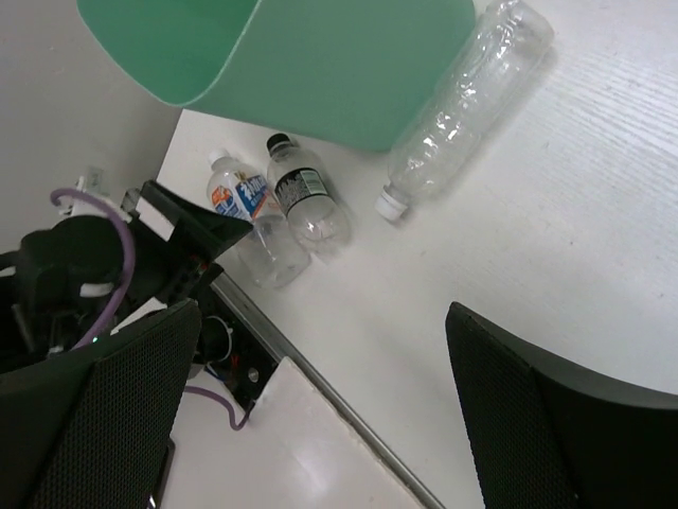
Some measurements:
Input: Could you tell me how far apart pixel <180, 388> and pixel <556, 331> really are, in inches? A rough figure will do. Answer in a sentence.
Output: The distance from pixel <180, 388> to pixel <556, 331> is 13 in.
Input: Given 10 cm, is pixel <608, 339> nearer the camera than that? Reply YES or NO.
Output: NO.
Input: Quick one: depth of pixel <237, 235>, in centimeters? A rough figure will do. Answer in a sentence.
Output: Seen from the camera, pixel <237, 235> lies at a depth of 44 cm.
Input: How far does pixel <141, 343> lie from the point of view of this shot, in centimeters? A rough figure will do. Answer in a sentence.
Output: The distance from the camera to pixel <141, 343> is 11 cm.
